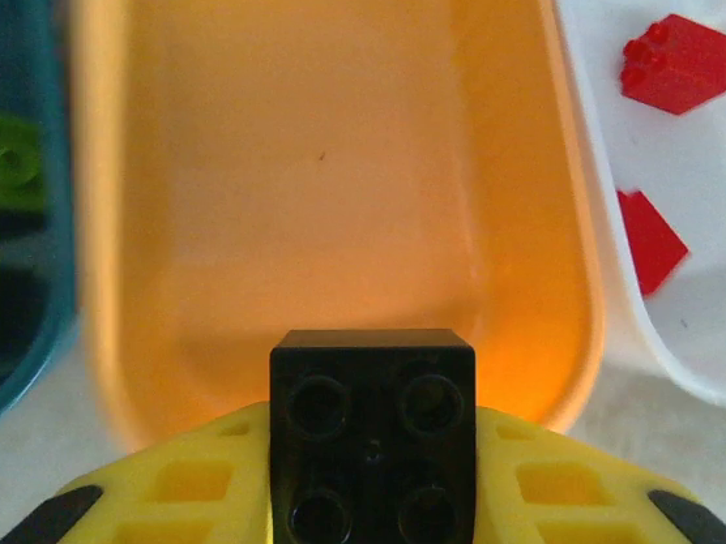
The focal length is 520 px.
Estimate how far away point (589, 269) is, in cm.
17.6
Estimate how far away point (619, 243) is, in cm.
18.1
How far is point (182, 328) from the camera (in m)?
0.198
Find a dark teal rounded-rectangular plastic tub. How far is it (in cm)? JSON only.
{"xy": [9, 71], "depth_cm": 19.8}
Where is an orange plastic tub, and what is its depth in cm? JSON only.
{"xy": [327, 123], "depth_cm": 22.8}
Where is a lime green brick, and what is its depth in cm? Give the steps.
Location: (1, 171)
Edge pixels: (2, 115), (2, 210)
Size in the image = 210 − 115 = 95 px
Real size ≈ 3.4 cm
Distance from the camera = focal length × real size / size in the image = 520 × 3.4 / 95 = 18.6 cm
